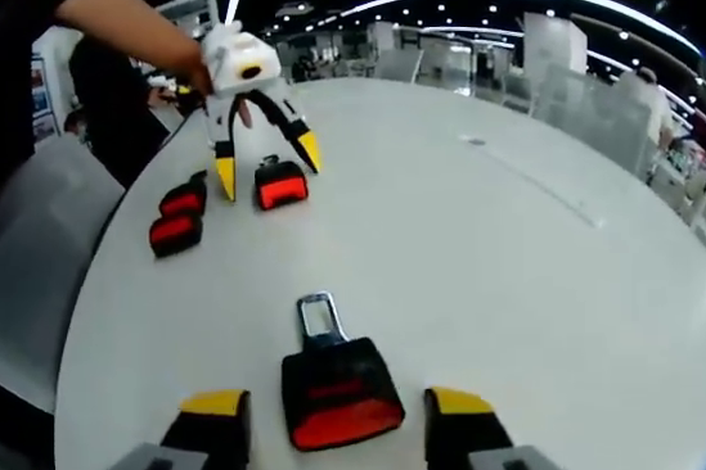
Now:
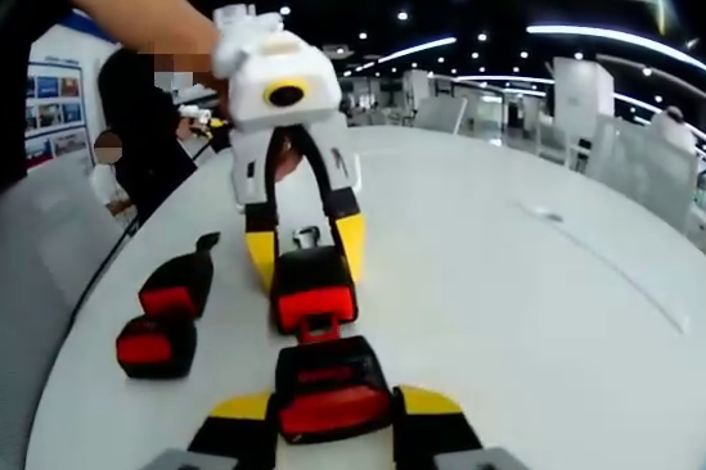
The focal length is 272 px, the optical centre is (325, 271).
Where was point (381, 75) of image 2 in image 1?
[344, 28]
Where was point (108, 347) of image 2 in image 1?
[134, 254]
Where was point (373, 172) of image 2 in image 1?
[333, 119]
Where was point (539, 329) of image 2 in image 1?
[440, 204]
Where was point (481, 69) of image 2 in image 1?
[449, 21]
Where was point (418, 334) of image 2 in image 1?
[348, 206]
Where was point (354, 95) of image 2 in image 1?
[317, 49]
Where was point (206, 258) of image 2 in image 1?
[200, 183]
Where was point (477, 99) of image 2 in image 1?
[445, 49]
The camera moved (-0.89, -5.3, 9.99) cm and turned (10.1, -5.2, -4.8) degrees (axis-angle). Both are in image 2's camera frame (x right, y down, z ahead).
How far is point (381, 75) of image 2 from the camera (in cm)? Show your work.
Same point in image 1: (344, 28)
Lens distortion: too large to triangulate
Depth ≈ 487.0 cm
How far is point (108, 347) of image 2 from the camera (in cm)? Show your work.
Same point in image 1: (134, 254)
Lens distortion: too large to triangulate
Depth ≈ 16.4 cm
